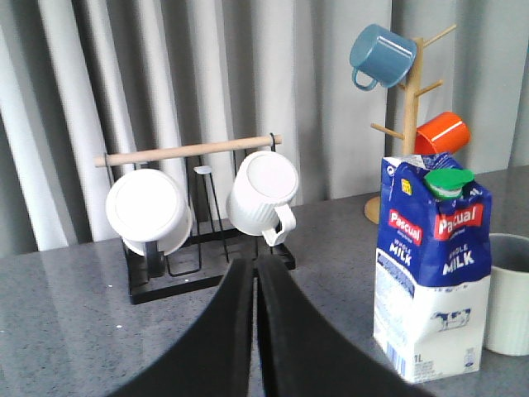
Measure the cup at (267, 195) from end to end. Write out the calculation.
Physical size ≈ 11.4 cm
Opposite edges: (252, 235), (282, 157)
Apparent size = √((282 − 252)² + (235 − 157)²) = 84 px
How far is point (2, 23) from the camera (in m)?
0.527
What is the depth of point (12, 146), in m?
0.590
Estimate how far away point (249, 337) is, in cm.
8.4
